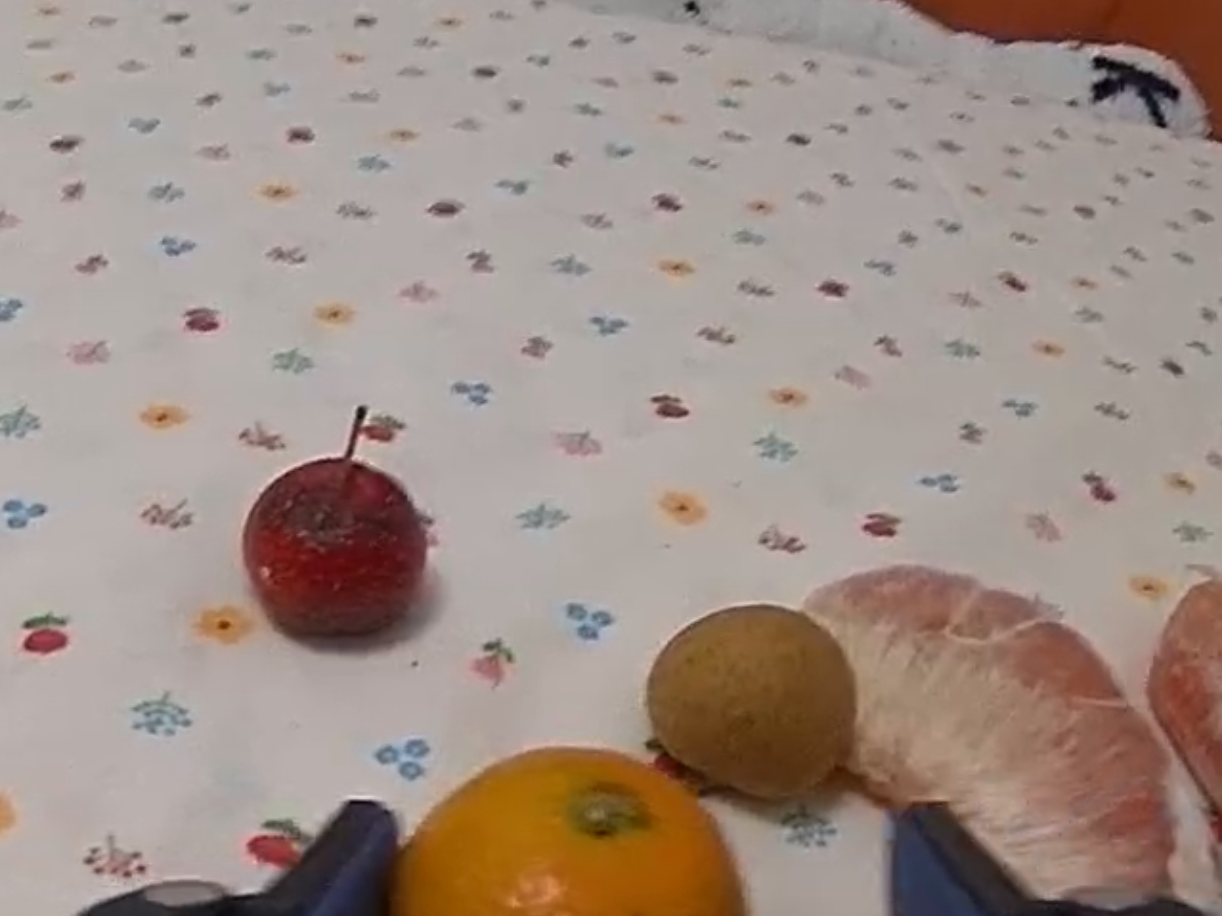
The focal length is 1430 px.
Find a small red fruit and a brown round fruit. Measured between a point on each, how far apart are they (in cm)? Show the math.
Small red fruit: at (333, 542), depth ≈ 19.2 cm
Brown round fruit: at (746, 689), depth ≈ 18.5 cm
Difference across the image ≈ 5.9 cm
Depth difference = 19.2 − 18.5 = 0.7 cm
Straight-line distance = √(difference across the image² + depth difference²) = √(5.9² + 0.7²) = 5.9 cm
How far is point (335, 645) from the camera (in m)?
0.199
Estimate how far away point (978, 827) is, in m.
0.186
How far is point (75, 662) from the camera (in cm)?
18.3
